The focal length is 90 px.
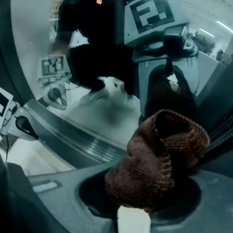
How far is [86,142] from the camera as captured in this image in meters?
0.395

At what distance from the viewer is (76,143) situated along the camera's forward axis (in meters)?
0.393

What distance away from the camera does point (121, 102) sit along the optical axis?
0.773 m

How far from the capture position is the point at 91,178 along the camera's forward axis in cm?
6.8

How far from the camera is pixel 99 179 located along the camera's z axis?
0.243 ft

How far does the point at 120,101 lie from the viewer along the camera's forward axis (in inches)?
30.71

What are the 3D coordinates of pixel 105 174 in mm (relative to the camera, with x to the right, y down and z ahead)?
(-13, 56, 79)

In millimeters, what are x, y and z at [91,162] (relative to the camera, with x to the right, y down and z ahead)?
(-105, 178, 342)

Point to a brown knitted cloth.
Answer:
[156, 159]

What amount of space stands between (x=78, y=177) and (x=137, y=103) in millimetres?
729

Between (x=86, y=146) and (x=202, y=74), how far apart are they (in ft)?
2.338

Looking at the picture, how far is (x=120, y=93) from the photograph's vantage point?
0.851 metres

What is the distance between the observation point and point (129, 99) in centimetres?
75.2
